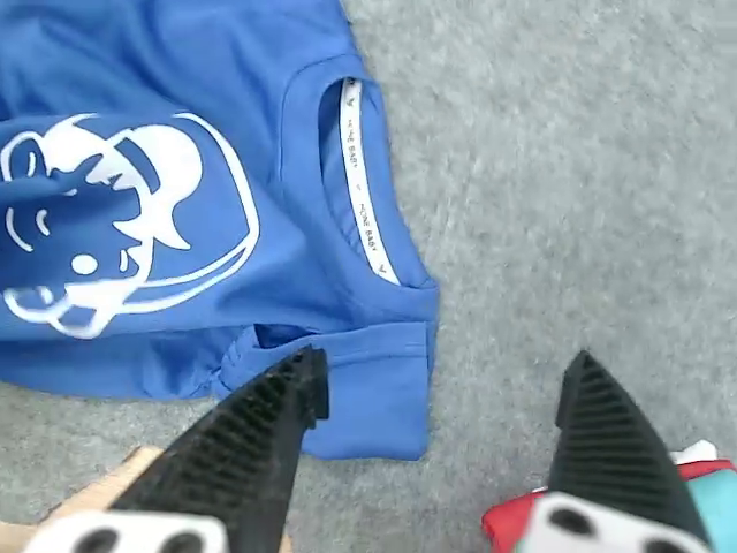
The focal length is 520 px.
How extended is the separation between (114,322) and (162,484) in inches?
8.07

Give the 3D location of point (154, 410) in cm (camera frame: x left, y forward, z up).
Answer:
(10.7, 27.4, -7.4)

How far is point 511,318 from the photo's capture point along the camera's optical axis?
0.307m

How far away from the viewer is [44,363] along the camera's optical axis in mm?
270

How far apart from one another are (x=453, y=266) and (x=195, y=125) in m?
0.159

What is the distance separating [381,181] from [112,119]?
0.461 feet

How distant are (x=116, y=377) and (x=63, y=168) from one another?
109 mm

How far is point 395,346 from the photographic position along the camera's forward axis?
0.291 metres

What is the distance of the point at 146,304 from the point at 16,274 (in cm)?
6.5

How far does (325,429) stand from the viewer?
11.31 inches

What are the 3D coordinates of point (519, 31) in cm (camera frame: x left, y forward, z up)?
(-8.9, 29.2, 13.2)

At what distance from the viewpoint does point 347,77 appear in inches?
10.98

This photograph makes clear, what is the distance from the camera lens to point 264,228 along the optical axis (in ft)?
0.898

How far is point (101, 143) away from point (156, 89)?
1.65 inches

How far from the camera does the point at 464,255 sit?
30.0 centimetres

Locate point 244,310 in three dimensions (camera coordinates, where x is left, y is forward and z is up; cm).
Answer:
(6.1, 27.6, -2.2)

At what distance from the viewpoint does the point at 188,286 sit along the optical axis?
27.0cm

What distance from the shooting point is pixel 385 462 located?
0.967 feet
